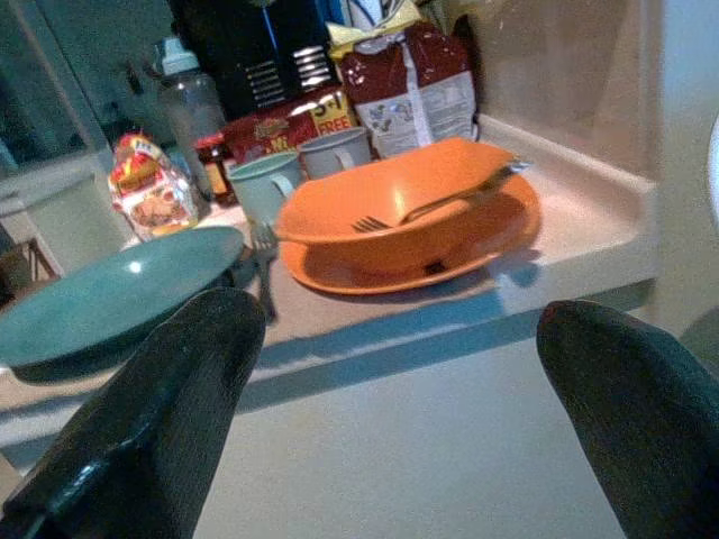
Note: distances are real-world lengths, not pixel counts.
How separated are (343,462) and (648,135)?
0.337 meters

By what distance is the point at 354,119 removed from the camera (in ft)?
1.989

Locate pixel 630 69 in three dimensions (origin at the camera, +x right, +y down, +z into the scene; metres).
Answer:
(0.162, -0.122, 0.274)

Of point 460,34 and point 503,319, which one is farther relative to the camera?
point 460,34

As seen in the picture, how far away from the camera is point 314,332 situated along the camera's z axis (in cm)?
30.7

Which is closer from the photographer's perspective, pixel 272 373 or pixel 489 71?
pixel 272 373

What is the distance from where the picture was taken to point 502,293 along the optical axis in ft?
0.986

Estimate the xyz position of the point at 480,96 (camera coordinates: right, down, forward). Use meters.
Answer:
(0.154, -0.229, 0.593)

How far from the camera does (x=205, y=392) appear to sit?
0.240ft

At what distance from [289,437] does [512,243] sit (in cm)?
23.9

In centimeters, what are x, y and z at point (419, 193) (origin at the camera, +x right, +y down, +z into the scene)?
(5.0, -6.7, 39.6)

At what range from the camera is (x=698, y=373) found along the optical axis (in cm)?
6.6

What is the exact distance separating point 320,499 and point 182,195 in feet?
1.439

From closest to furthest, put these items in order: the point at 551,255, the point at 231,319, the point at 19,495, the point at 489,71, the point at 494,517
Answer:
the point at 19,495, the point at 231,319, the point at 551,255, the point at 494,517, the point at 489,71

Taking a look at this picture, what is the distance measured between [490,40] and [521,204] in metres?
0.259

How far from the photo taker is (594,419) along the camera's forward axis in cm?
8.1

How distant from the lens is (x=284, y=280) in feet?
1.281

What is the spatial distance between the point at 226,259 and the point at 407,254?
191 mm

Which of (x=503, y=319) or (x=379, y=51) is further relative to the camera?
(x=379, y=51)

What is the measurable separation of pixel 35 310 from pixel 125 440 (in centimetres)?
47.3

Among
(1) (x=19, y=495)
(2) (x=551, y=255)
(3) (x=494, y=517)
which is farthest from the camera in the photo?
(3) (x=494, y=517)

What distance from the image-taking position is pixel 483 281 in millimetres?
298

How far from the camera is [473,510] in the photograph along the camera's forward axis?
1.444 feet
